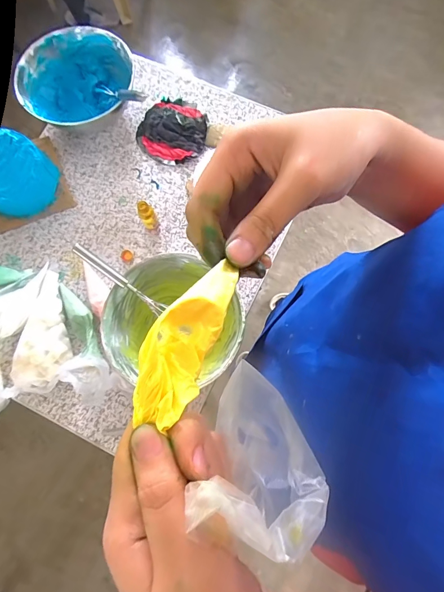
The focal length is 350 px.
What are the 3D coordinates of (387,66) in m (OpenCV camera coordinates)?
(0.756, -1.047, 1.580)

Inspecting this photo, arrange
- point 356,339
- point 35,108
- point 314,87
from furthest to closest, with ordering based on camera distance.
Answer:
point 314,87, point 35,108, point 356,339

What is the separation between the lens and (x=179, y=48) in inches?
61.71

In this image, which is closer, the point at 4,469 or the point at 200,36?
the point at 4,469

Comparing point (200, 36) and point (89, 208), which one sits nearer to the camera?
point (89, 208)

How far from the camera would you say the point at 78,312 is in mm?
665

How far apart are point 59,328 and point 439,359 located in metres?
0.638

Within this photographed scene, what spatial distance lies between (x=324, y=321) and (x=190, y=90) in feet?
2.373

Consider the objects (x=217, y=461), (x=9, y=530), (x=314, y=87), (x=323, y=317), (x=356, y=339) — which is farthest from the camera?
(x=314, y=87)

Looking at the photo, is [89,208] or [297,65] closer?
[89,208]

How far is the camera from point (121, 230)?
73.3 centimetres

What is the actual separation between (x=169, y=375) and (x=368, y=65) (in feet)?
6.323

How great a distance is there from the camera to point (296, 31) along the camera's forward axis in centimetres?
163.1

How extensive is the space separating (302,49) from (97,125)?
4.235ft

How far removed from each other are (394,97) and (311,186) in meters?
1.743

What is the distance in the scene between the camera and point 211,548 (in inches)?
5.22

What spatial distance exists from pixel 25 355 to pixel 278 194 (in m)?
0.609

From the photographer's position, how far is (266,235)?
7.02 inches

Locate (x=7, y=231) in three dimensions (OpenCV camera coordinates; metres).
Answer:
(-0.455, -0.136, 0.741)

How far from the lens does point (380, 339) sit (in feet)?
0.713

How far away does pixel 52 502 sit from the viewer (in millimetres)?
1286

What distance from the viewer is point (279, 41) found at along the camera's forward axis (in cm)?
158.3

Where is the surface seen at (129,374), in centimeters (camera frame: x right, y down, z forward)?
(-15.8, 13.6, 59.9)
